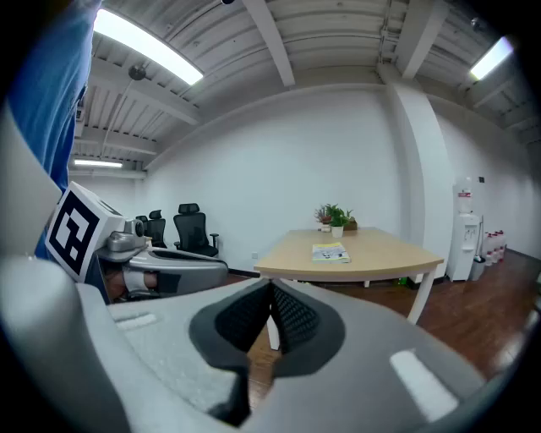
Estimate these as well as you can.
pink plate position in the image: Not in this picture.
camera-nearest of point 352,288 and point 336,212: Point 336,212.
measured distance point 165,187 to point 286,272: 3405 millimetres.
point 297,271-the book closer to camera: Point 297,271.
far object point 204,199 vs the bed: Not in view.
